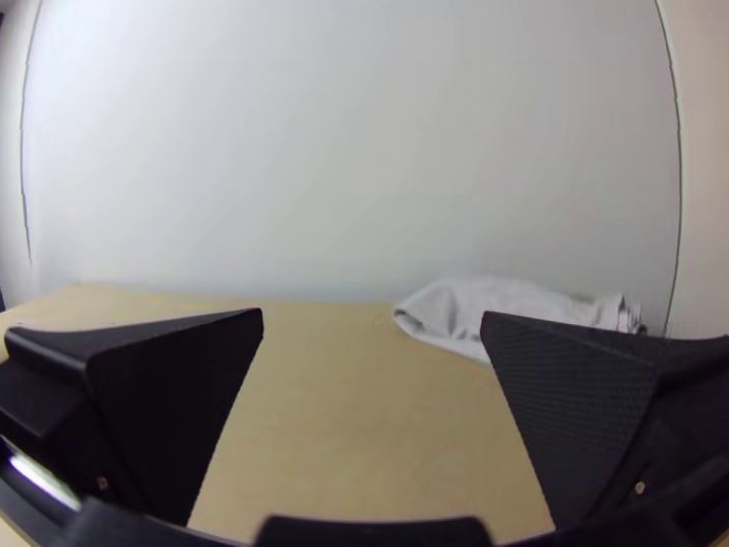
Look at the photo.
[request] Along the viewing direction, how far away is pixel [329, 312]? Reply in plain English.
[reply] It's about 0.563 metres away.
[request] How far does pixel [450, 253] lie from the point of view of this shot? Reply in plain English.
[reply] That's 0.577 metres.
[request] In terms of distance to the camera, which is greater: pixel [382, 399] or pixel [362, 264]? Reply in plain English.
[reply] Probably pixel [362, 264].
[request] Along the viewing direction, how far away is pixel [247, 270]? Reply in plain English.
[reply] Pixel [247, 270] sits about 0.645 metres away.
[request] depth from camera for pixel [373, 238]
Reply in plain English.
[reply] Close to 0.590 metres.
[request] Depth to pixel [613, 155], please. Reply in plain English.
[reply] Approximately 0.473 metres.
